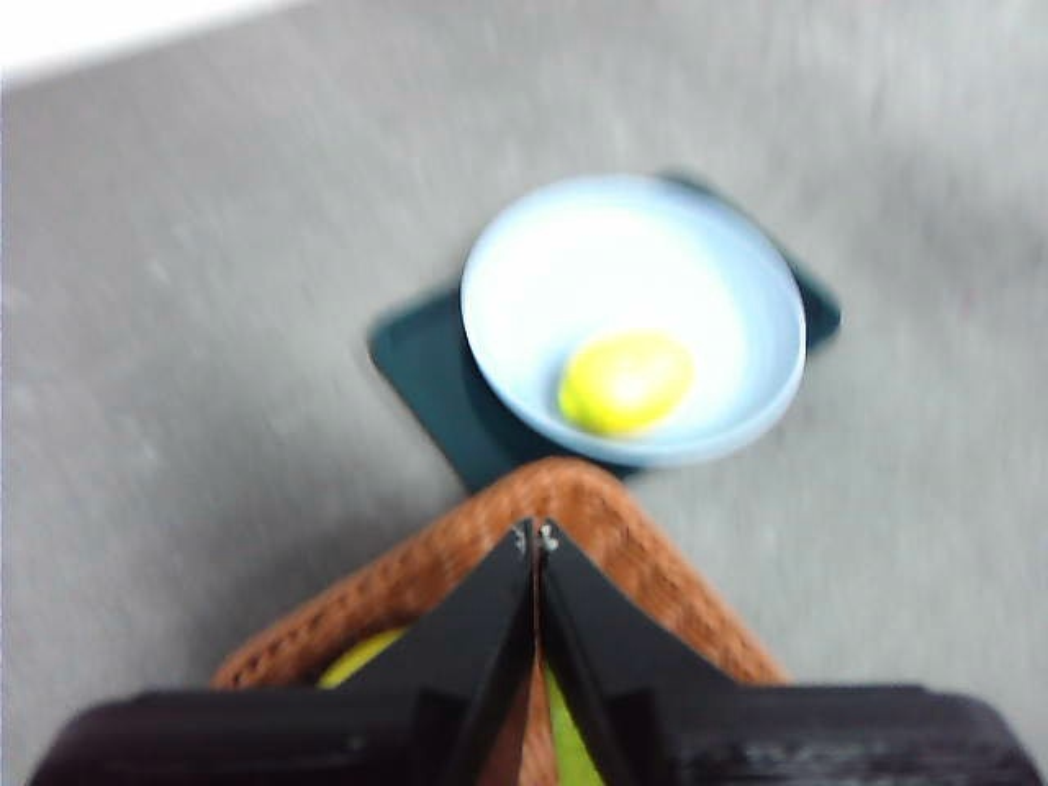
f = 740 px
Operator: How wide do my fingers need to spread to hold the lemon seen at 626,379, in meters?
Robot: approx. 0.072 m
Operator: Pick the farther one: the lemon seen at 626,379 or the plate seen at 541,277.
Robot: the plate
